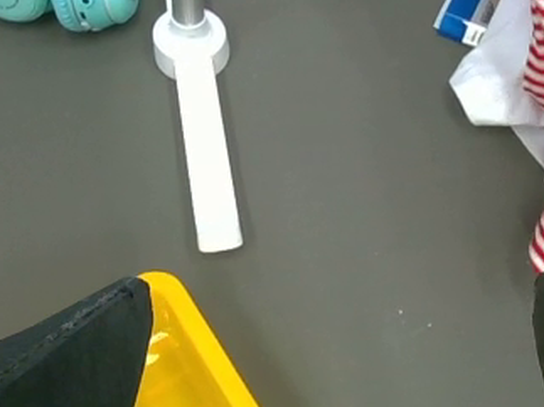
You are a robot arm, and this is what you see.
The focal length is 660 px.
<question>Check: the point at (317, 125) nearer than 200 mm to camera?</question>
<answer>Nope.</answer>
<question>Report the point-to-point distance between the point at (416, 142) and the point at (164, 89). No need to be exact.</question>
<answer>202 mm.</answer>
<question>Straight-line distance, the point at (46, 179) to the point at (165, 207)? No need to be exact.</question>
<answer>91 mm.</answer>
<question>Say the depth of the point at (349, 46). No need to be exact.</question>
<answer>546 mm.</answer>
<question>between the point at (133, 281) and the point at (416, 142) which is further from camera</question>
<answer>The point at (416, 142).</answer>
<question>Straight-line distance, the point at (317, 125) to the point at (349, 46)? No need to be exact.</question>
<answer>85 mm.</answer>
